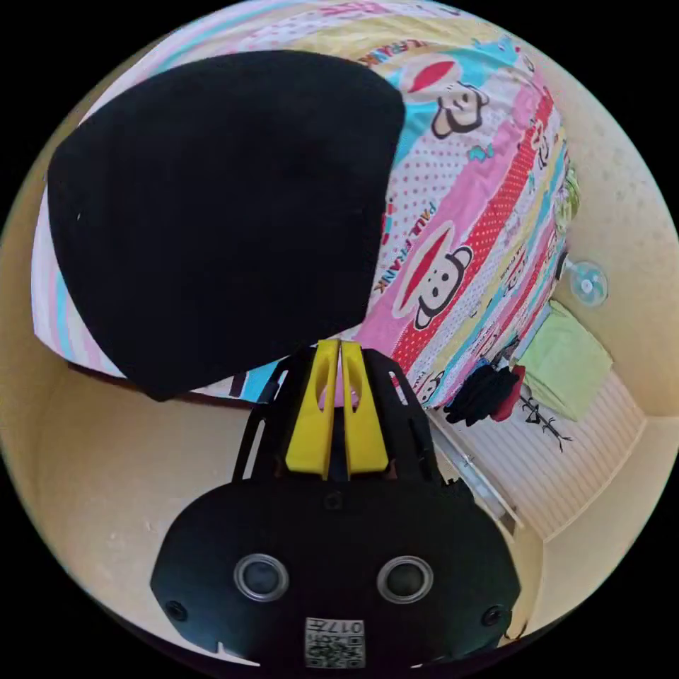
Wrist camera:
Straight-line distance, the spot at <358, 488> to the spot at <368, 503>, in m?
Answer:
0.006 m.
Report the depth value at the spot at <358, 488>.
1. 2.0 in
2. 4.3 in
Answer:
1
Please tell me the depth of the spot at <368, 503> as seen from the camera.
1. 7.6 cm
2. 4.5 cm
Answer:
2
